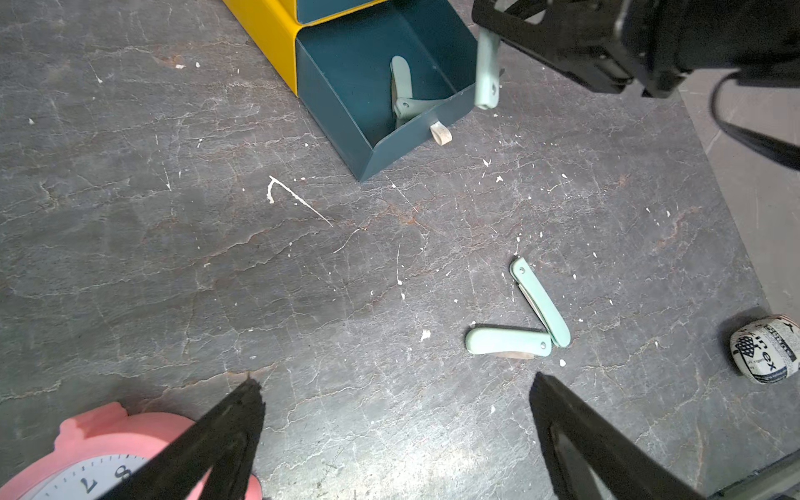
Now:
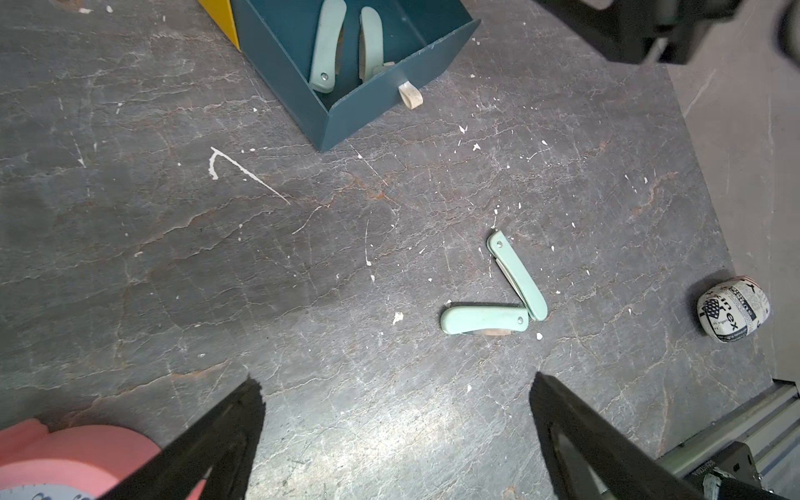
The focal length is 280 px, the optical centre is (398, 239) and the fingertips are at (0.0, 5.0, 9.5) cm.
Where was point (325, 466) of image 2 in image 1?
[355, 473]
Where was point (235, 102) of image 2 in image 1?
[290, 138]
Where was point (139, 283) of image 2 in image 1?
[206, 290]
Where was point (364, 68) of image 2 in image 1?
[396, 108]
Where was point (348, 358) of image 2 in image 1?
[379, 370]
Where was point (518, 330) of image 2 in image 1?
[541, 355]
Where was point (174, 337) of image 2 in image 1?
[231, 339]
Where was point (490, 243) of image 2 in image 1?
[513, 268]
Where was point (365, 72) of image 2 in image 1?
[397, 111]
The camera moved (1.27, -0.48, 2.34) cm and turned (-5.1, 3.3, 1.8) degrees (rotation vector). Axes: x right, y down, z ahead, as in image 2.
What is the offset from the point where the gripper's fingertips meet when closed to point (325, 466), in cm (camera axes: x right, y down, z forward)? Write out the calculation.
Match in image 1: (355, 473)
Lens distortion: small
Without the rotation = (355, 473) rotated by (5.1, -3.3, -1.8) degrees = (348, 437)
Disparity in y = 437 - 466 = -29 px
Pixels from centre = 437 - 239 = 198 px
Depth = (focal length · move down - pixels from centre · move ahead) / disparity = (280 · (-0.48) - 198 · 2.34) / (-29) = (-134.4 - 463.32) / (-29) = -597.72 / (-29) = 20.6 cm
Right of the camera ≈ -5.4 cm
Down from the camera ≈ 15.7 cm
From the fingertips = (right, down, depth) - fingertips = (-5.4, 15.7, 20.6) - (0.0, 5.0, 9.5) = (-5.4, 10.7, 11.1) cm
If I closed now, would that point be between the fingertips? no
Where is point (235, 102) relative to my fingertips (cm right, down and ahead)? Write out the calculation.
Match in image 1: (290, 138)
Lens distortion: small
Without the rotation = (290, 138) rotated by (5.1, -3.3, -1.8) degrees = (263, 110)
Disparity in x = 263 - 235 = 28 px
Pixels from centre = 263 - 398 = -135 px
Depth = (focal length · move right - pixels from centre · move ahead) / disparity = (280 · 1.27 - (-135) · 2.34) / 28 = (355.6 - (-315.9)) / 28 = 671.5 / 28 = 24.0 cm
Right of the camera ≈ -14.1 cm
Down from the camera ≈ -11.0 cm
From the fingertips = (right, down, depth) - fingertips = (-14.1, -11.0, 24.0) - (0.0, 5.0, 9.5) = (-14.1, -16.0, 14.5) cm
If I closed now, would that point be between the fingertips? no
